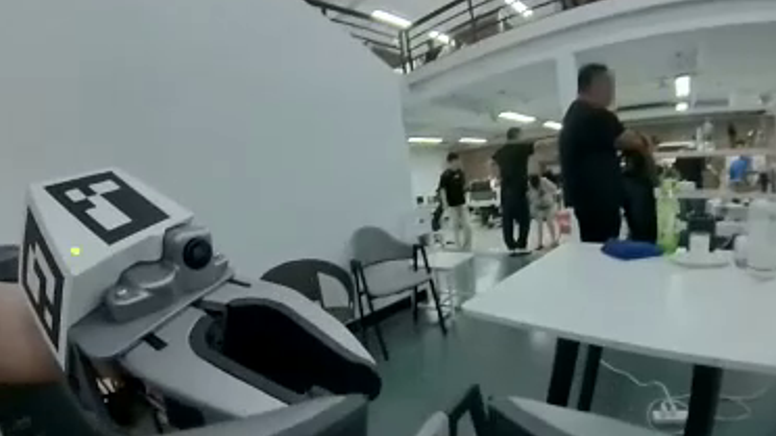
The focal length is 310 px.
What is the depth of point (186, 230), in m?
0.157
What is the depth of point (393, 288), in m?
1.892
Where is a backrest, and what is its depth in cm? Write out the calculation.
Position in the image: (374, 245)
Opposite edges: (353, 247), (414, 247)
Span in the image = 414 − 353 = 61 px
Actual span ≈ 42.5 cm
Depth = focal length × actual span ÷ span in the image = 310 × 42.5 ÷ 61 = 216.0 cm
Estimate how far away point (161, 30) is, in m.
1.152
